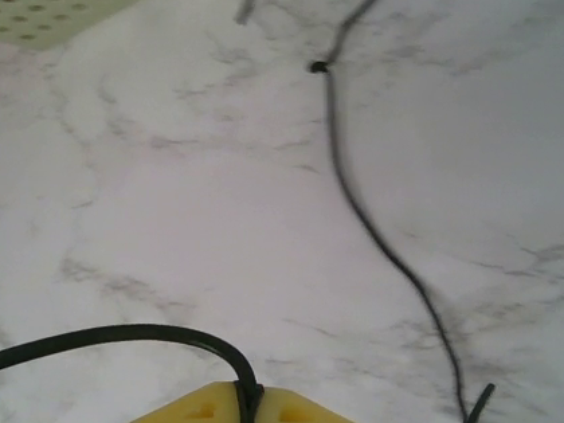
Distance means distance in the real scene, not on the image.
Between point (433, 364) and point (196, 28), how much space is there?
0.619ft

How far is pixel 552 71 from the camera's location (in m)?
0.189

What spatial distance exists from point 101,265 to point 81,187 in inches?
1.87

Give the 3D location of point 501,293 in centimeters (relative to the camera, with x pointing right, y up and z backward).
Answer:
(7.8, -2.9, -19.4)

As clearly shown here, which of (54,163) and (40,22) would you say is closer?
(40,22)

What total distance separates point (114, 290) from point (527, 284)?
7.89 inches

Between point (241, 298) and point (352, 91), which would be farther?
point (241, 298)

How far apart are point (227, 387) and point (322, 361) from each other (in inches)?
5.71

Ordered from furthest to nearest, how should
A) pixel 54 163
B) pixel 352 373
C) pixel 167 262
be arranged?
pixel 54 163 → pixel 167 262 → pixel 352 373

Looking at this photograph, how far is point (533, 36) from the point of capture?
19.2 cm

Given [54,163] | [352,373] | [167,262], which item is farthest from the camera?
[54,163]

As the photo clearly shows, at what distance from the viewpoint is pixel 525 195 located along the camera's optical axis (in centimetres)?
19.2

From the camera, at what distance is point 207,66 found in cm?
25.9

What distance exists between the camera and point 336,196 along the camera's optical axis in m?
0.225

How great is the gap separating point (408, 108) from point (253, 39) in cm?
8.2

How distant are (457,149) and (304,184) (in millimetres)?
64

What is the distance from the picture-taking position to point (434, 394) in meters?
0.204

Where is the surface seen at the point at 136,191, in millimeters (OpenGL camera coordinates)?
(-78, 11, -278)

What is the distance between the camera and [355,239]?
8.68 inches

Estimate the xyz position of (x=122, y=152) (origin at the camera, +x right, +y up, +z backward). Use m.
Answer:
(-0.087, 0.032, -0.284)

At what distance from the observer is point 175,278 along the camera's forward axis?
26.4cm

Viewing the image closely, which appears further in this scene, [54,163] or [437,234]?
[54,163]

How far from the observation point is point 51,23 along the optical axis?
28.1cm
